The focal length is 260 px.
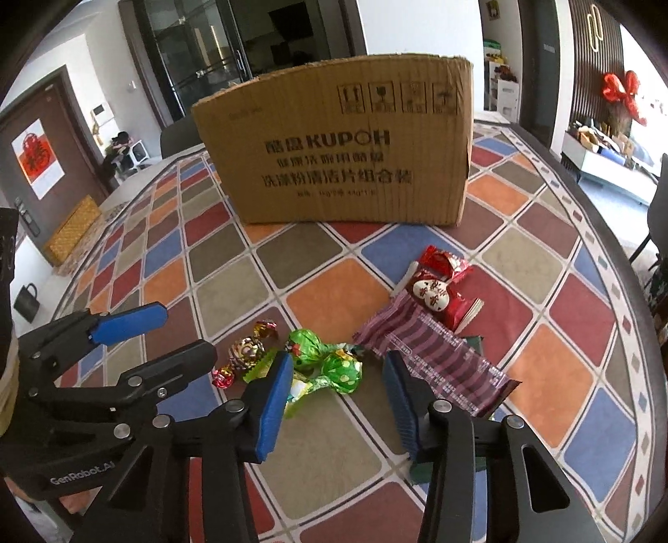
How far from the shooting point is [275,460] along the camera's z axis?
128mm

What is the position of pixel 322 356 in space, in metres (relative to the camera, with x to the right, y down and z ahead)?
(-0.009, 0.042, 0.153)

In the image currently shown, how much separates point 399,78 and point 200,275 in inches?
9.86

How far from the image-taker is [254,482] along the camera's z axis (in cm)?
12.0

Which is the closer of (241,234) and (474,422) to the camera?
(474,422)

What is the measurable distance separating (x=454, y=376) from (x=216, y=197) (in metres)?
0.384

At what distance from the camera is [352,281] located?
0.202 metres

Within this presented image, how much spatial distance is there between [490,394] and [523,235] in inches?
6.67

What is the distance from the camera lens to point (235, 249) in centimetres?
25.5

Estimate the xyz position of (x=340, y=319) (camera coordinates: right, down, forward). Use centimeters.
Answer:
(0.2, 2.2, 18.3)

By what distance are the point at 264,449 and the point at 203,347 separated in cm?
6.9

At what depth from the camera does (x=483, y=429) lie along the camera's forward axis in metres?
0.065

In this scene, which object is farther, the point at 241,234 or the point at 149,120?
the point at 149,120

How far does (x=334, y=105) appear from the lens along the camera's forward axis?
14.7 centimetres

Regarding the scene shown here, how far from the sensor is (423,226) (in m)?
0.226

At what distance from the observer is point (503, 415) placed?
11.8 centimetres

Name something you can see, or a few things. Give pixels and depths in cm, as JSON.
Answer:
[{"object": "purple striped bar", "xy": [434, 359], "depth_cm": 13.2}, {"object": "brown cardboard box", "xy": [346, 146], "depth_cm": 17.4}, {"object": "red packet", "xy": [442, 284], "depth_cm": 16.2}, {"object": "checkered tablecloth", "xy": [234, 292], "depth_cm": 21.8}]

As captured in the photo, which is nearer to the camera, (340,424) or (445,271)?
(340,424)
